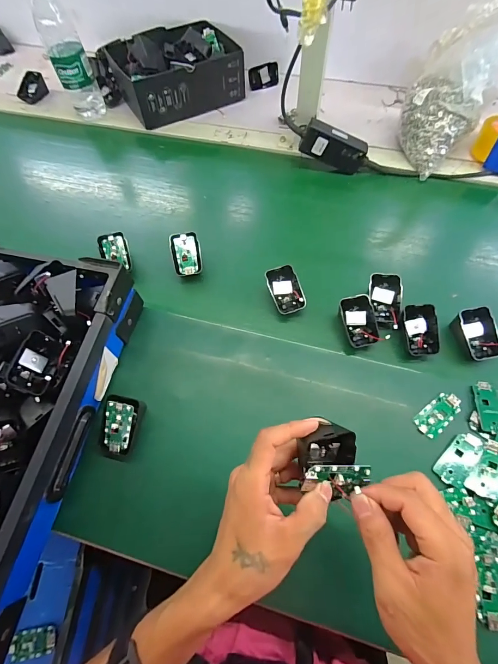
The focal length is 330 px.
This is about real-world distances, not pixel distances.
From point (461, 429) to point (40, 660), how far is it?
62.8cm

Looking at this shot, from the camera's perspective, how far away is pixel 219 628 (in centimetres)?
41.0

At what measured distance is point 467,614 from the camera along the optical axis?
0.207 metres

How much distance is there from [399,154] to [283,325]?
44.6cm

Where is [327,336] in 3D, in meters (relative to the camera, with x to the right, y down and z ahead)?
(0.115, 0.007, 0.485)

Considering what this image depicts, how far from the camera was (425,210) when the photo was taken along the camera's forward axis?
0.679 meters

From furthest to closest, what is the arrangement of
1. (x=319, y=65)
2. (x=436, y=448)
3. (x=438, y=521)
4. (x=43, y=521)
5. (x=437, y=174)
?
1. (x=437, y=174)
2. (x=319, y=65)
3. (x=436, y=448)
4. (x=43, y=521)
5. (x=438, y=521)

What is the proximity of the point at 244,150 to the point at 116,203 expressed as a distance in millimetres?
275

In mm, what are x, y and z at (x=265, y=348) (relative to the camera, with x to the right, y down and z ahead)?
(22, 23, 459)

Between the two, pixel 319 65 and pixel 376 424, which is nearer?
pixel 376 424

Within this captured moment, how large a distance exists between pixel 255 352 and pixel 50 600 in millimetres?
455

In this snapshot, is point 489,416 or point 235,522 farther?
point 489,416

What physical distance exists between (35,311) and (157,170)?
1.321ft

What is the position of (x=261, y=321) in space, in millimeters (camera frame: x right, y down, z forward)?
(18, -15, 492)

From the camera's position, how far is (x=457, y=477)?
38.0cm

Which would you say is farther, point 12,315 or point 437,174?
point 437,174

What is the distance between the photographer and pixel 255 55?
0.741 metres

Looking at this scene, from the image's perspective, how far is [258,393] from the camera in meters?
0.450

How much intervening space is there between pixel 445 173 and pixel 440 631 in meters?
0.673

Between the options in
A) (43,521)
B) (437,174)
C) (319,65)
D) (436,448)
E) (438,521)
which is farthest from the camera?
(437,174)

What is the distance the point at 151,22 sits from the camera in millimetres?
863

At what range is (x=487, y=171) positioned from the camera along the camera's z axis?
60.0cm

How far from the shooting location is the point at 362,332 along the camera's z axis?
0.457 m
